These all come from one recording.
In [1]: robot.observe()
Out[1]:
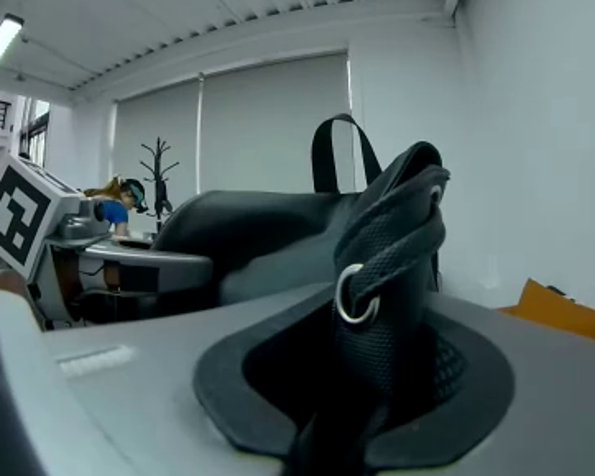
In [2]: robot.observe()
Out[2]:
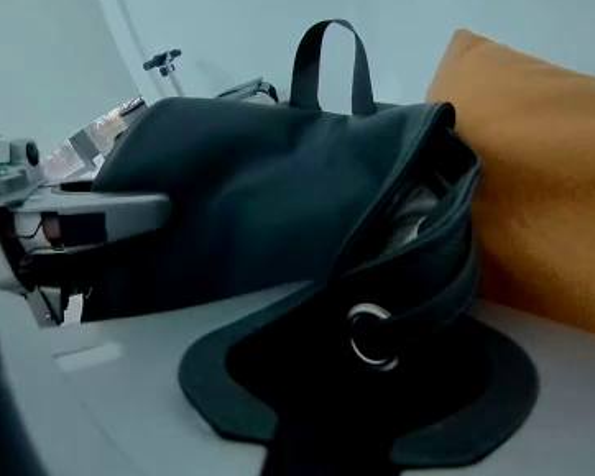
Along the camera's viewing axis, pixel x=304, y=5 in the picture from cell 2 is 2.2 ft out.
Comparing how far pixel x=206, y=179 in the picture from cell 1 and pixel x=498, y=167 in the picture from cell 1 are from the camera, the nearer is pixel x=498, y=167 in the picture from cell 1.
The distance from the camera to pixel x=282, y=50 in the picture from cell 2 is 2.7 ft.
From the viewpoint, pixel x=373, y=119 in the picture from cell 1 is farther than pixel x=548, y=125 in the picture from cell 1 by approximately 3.7 ft.
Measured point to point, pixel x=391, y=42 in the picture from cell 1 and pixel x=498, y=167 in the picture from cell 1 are 4.8 ft apart.
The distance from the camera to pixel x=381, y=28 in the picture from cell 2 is 2.0 ft.
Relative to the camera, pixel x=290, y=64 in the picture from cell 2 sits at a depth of 2.9 ft.
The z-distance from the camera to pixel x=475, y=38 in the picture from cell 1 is 3.9 ft.
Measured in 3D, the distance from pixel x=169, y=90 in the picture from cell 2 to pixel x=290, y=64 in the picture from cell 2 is 1.9 ft.
